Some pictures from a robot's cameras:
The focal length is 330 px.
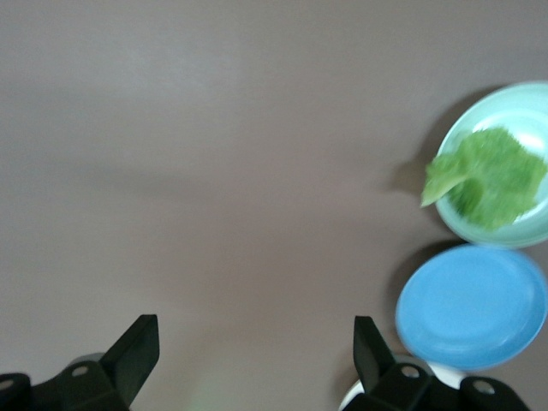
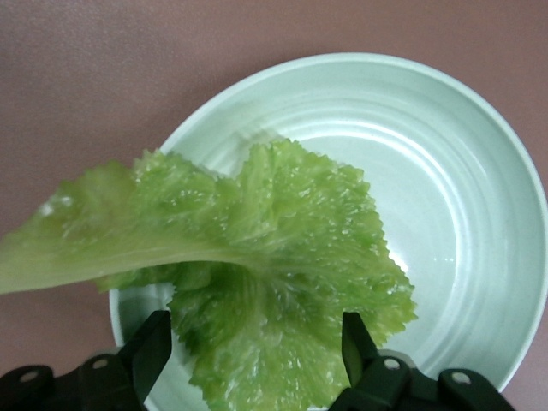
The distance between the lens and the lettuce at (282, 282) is 134 millimeters.
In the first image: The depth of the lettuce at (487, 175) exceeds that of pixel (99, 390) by 304 millimeters.
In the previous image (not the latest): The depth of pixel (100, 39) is 413 millimeters.
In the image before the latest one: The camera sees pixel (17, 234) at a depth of 505 millimeters.
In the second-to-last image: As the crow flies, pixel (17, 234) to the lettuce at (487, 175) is 667 millimeters.
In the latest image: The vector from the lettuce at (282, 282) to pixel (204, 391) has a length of 56 millimeters.
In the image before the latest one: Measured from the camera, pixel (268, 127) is 428 millimeters away.
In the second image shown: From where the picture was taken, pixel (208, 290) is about 136 millimeters away.
